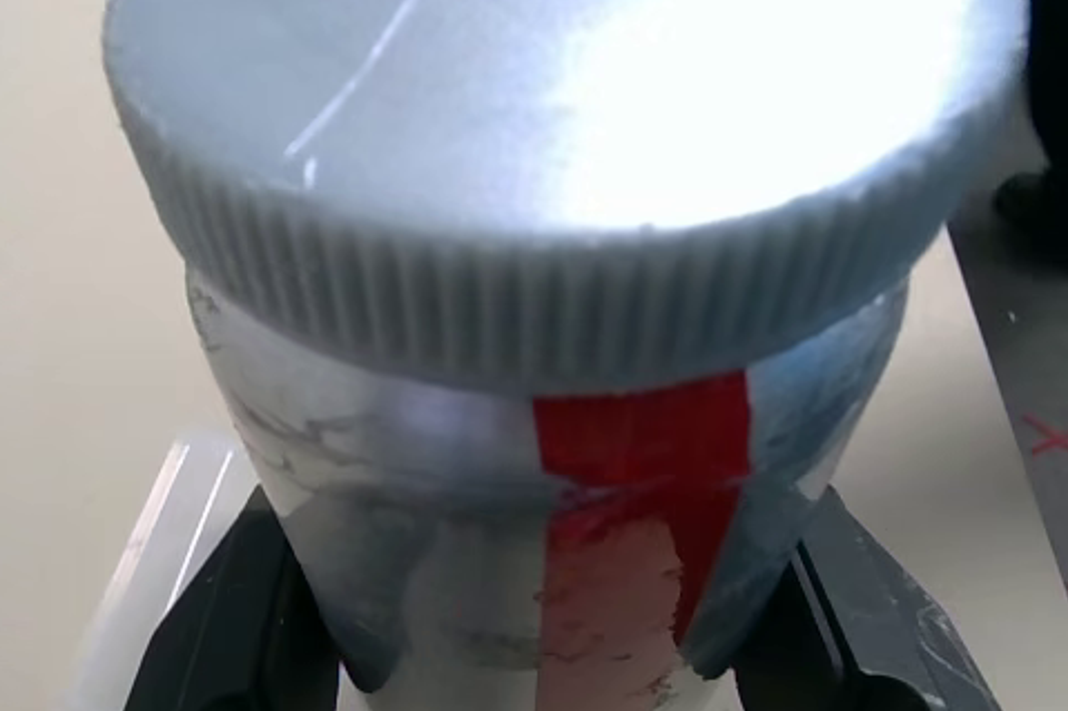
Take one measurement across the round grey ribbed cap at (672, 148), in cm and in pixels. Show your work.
Actual size ≈ 4.7 cm
Edge pixels: (134, 148), (979, 148)
Apparent size = 979 − 134 = 845 px
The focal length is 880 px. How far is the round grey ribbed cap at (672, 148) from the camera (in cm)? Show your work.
Depth = focal length × actual size / apparent size = 880 × 4.7 / 845 = 4.9 cm
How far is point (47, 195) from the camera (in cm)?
36.3
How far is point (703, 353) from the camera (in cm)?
4.9
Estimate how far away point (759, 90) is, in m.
0.047
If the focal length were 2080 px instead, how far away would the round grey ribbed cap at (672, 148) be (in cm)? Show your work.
Depth = focal length × actual size / apparent size = 2080 × 4.7 / 845 = 11.6 cm
